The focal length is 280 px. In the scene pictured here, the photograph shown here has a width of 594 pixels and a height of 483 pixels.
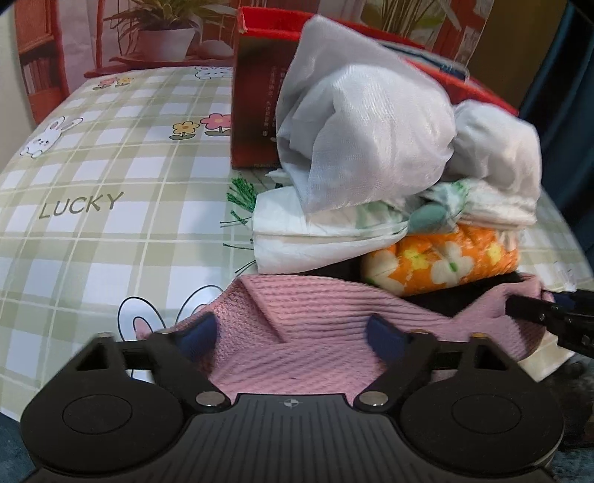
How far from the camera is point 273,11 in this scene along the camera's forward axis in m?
0.278

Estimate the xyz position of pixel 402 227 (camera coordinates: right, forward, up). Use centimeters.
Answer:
(7.0, 16.6, 1.4)

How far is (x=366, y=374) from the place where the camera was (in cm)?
12.5

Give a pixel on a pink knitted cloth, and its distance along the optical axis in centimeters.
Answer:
(304, 334), 14.0 centimeters

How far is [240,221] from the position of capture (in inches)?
8.33

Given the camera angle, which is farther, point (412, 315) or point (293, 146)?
point (293, 146)

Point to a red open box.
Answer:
[256, 104]

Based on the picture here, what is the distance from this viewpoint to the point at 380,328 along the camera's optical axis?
0.400 feet

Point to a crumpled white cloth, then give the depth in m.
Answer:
(371, 123), 0.126 m

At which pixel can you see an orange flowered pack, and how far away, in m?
(442, 260), 0.178 m

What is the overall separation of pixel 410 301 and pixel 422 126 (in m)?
0.116

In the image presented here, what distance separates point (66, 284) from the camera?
152 millimetres

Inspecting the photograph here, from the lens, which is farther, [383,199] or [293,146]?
[293,146]

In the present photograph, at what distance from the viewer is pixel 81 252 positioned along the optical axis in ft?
0.553

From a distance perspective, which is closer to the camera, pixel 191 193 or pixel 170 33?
pixel 191 193

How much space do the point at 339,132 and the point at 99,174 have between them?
0.228 m

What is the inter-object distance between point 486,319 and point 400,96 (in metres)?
0.154

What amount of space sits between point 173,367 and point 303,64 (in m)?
0.170

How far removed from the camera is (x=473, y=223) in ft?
0.584

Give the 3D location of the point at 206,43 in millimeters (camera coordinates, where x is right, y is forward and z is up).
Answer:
(-191, 474, 463)

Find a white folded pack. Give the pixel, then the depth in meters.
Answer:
(297, 234), 0.155 meters

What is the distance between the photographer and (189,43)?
0.467 m

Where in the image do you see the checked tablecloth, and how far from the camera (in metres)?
(111, 186), 0.211 metres
